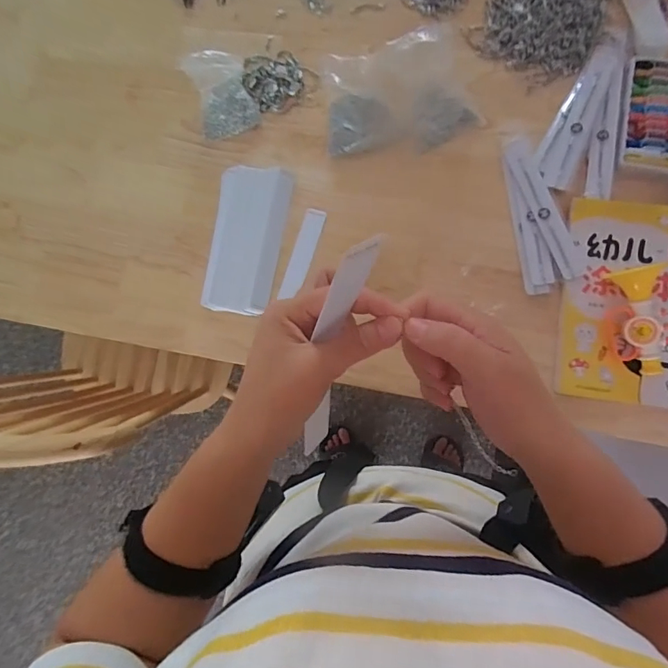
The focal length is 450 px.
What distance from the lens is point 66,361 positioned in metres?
0.96

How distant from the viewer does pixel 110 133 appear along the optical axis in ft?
2.25

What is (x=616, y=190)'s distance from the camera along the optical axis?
59.1 cm

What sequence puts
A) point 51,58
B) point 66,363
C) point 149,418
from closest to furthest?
point 149,418 < point 51,58 < point 66,363

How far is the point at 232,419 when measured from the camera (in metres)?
0.27

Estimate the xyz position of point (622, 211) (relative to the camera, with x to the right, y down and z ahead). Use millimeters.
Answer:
(375, -160, 585)

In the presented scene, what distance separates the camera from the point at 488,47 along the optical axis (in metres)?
0.65

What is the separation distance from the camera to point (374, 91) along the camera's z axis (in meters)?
0.62

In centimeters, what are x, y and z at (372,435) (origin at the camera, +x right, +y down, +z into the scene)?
(10.6, 28.2, 125.2)

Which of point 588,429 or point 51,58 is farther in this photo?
point 51,58

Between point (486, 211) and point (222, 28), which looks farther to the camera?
point (222, 28)

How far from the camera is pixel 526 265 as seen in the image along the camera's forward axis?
592mm

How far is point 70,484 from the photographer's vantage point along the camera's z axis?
1.30 m

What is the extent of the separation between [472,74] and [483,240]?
0.829ft

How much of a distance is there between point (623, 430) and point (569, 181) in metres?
0.33

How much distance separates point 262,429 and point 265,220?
44.0 centimetres

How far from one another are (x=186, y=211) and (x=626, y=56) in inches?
25.52

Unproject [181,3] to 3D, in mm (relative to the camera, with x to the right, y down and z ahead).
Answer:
(-239, -518, 706)

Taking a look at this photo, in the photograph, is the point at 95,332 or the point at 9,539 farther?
the point at 9,539

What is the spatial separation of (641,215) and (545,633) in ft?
1.84

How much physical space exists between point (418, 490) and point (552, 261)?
1.160 feet

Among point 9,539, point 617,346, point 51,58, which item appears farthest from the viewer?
point 9,539

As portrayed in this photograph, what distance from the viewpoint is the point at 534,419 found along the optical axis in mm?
253
